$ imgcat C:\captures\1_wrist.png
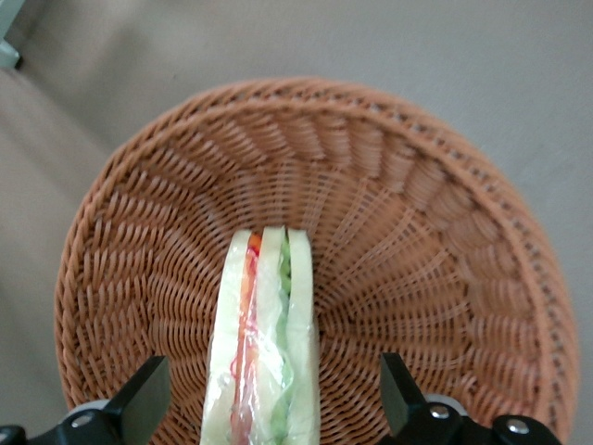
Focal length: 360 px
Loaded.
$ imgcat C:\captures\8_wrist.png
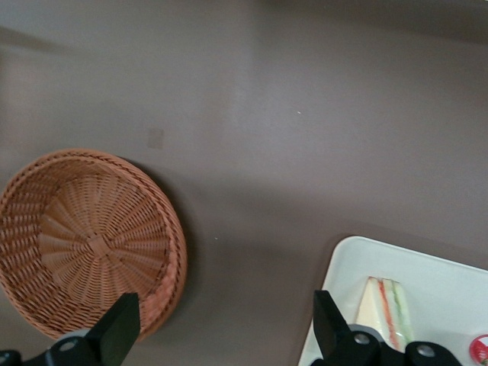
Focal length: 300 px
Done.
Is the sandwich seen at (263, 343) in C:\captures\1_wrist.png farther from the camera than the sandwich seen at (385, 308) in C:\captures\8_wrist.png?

no

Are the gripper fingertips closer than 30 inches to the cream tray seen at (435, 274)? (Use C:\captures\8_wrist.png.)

yes

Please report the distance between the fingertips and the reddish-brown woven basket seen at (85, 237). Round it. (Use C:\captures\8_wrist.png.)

approximately 15 inches

